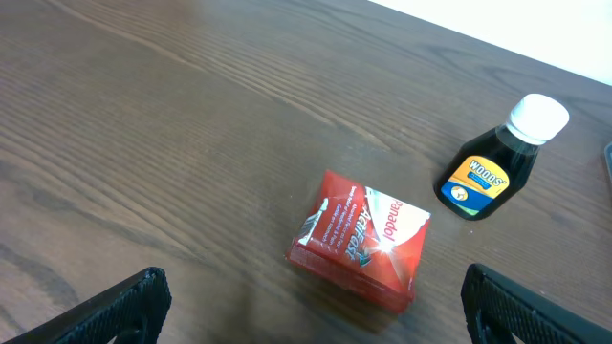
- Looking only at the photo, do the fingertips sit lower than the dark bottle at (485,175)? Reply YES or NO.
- YES
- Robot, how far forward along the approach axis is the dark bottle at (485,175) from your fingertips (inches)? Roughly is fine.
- 5 in
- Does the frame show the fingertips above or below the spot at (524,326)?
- Above
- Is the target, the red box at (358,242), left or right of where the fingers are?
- Right
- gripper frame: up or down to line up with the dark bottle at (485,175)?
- Down
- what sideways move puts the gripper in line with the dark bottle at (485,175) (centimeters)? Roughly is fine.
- 13 cm right
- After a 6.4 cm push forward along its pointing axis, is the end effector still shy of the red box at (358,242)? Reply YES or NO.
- YES
